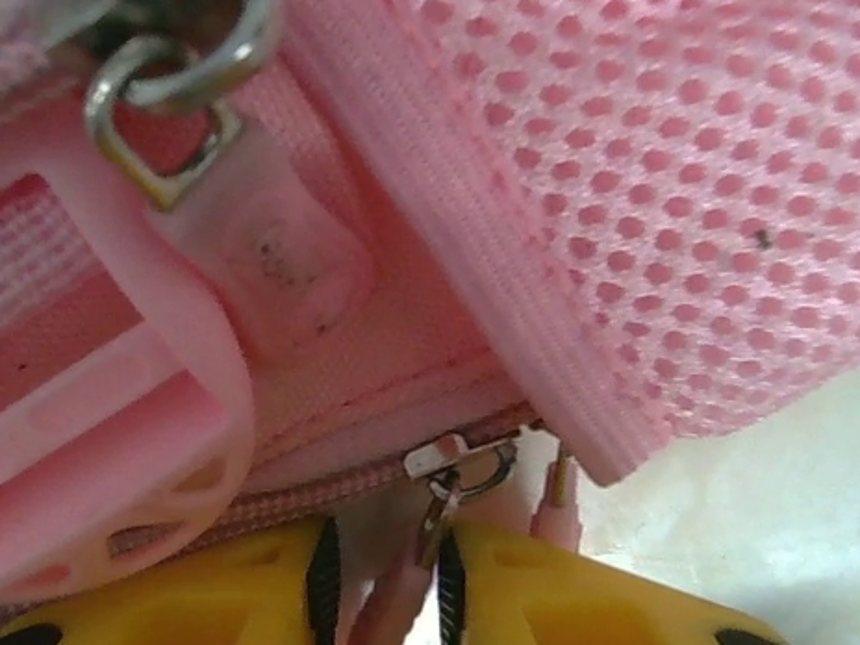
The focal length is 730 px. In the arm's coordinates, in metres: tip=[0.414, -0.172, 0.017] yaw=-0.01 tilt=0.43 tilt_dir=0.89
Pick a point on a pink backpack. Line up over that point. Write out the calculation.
Pink backpack: pixel (241, 165)
Going straight down, the gripper lands at: (387, 554)
Offset right in the image ~ -0.020 m
Offset up in the image ~ 0.047 m
Image right, in the arm's axes = (cos(yaw), sin(yaw)) = (cos(-0.01), sin(-0.01)) = (1.000, -0.010)
Image up, in the arm's axes = (-sin(yaw), cos(yaw)) = (0.010, 1.000)
Move = offset right * image right + offset up * image up = -0.020 * (1.000, -0.010) + 0.047 * (0.010, 1.000) = (-0.020, 0.047) m
Goal = tip + move = (0.414, -0.172) + (-0.020, 0.047) = (0.394, -0.125) m
Distance to move = sqrt((-0.020)**2 + 0.047**2) = 0.051 m
Already lined up (within 0.02 m)? 0.051 >= 0.02, so no
